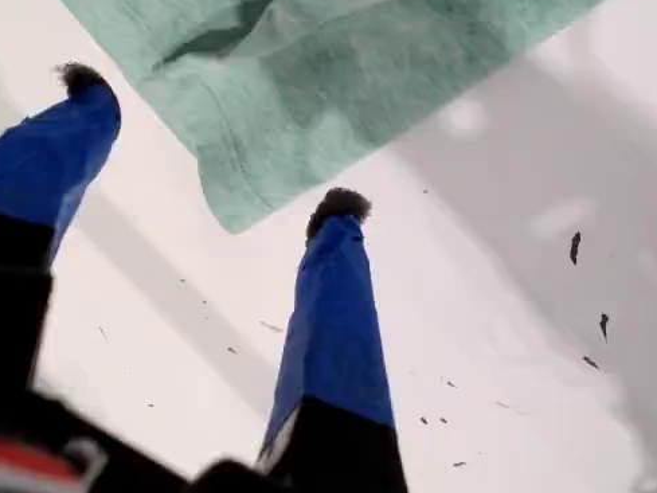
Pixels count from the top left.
[request] distance camera the point at (610, 8)
[reply] I'd say 175 mm.
[request] How far away from the viewer does the point at (152, 315) sit?
[reply] I'd estimate 325 mm.
[request] Please report the distance between the lens and the point at (397, 191).
[reply] It's roughly 231 mm from the lens.
[request] Now find how far the point at (610, 8) is from the point at (152, 315).
[reply] 240 mm or so.
[request] How much is the distance from the point at (599, 148) to the point at (650, 387)?
[reply] Around 89 mm.
